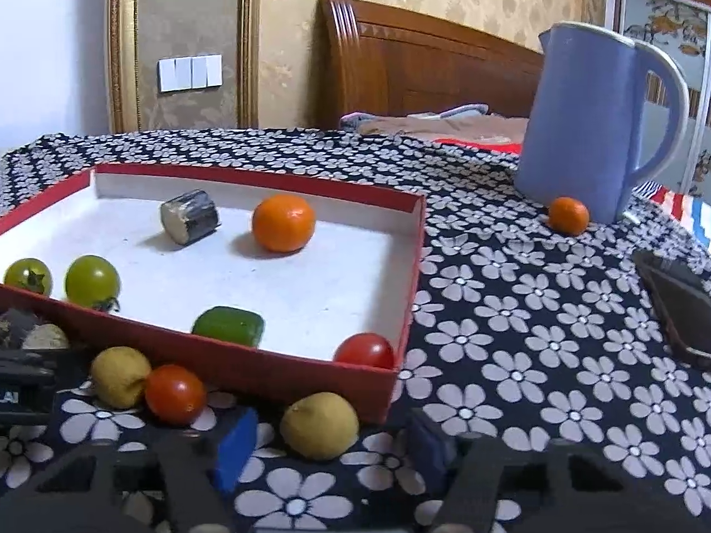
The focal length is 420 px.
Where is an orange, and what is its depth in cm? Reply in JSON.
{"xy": [282, 224], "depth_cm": 26.4}
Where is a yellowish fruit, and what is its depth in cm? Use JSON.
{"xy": [320, 425], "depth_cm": 14.7}
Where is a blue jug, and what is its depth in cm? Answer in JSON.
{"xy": [583, 131], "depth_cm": 37.1}
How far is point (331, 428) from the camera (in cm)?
14.7
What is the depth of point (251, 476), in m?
0.14
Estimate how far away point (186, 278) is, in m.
0.25
